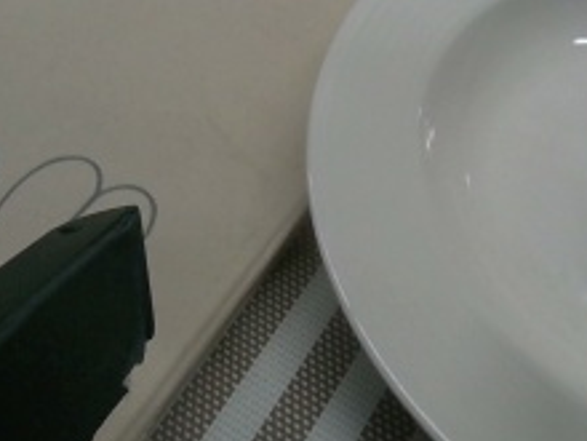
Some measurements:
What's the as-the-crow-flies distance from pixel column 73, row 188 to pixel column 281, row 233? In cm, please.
About 6.8 centimetres.
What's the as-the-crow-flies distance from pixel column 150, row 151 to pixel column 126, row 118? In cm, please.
About 1.6 centimetres.
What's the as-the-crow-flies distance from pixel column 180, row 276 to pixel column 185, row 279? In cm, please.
About 0.2 centimetres.
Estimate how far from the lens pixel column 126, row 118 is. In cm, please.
Depth: 20.0 centimetres.
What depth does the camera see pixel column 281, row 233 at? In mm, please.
171 millimetres, roughly.
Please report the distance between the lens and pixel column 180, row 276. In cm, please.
Approximately 17.1 centimetres.
